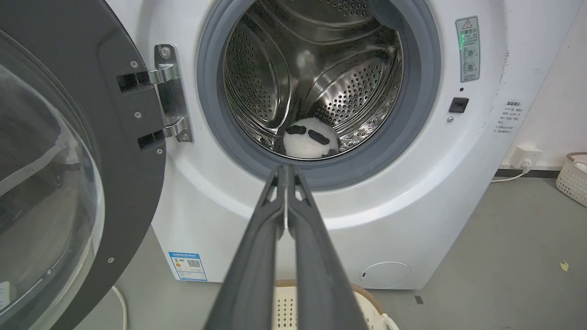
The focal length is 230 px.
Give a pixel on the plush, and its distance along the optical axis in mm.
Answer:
(310, 142), 526 mm

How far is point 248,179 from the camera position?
1.325 ft

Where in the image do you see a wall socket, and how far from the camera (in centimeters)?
[522,156], 91.3 centimeters

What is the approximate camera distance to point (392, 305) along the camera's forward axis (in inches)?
21.02

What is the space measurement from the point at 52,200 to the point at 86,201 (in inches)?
1.92

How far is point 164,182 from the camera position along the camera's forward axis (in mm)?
386

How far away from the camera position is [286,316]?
0.460 meters

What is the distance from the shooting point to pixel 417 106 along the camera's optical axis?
32.1cm

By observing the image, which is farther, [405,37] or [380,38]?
[380,38]

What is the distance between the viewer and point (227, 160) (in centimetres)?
38.4

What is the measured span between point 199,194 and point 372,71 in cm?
57.0

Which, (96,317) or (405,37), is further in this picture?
(96,317)

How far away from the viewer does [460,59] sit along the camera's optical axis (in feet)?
0.942

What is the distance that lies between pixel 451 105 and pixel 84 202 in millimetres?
475

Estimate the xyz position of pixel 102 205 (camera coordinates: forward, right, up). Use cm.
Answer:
(21.1, -17.9, -4.4)

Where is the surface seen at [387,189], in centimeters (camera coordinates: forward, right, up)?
(40.1, 17.5, -5.5)

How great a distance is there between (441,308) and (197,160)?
0.657 meters

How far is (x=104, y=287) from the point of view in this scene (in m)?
0.289
